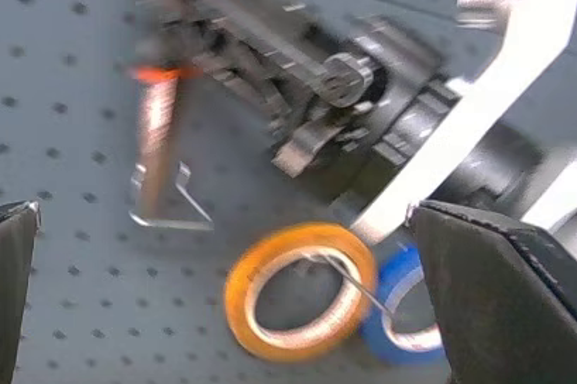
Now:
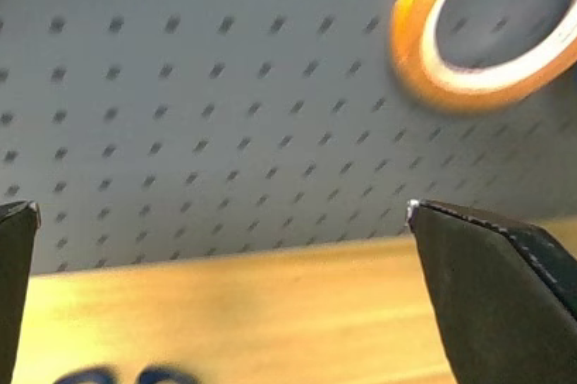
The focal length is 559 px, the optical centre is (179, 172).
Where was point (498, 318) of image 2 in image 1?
on the gripper
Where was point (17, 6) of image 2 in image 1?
out of view
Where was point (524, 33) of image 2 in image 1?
[316, 307]
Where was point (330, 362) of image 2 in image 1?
out of view
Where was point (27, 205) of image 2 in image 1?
on the gripper
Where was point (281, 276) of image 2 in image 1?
out of view
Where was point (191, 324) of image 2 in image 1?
out of view
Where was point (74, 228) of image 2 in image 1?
out of view
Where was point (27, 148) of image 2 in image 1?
out of view
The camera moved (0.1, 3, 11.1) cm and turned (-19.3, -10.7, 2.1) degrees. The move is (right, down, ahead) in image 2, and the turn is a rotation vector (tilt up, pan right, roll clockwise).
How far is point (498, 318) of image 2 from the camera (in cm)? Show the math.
Match in image 1: it moves with the camera, so can't triangulate
Depth by eye: about 7.9 cm
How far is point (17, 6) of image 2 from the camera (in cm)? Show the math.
Match in image 1: out of view, so can't triangulate
Depth by eye: about 22.9 cm
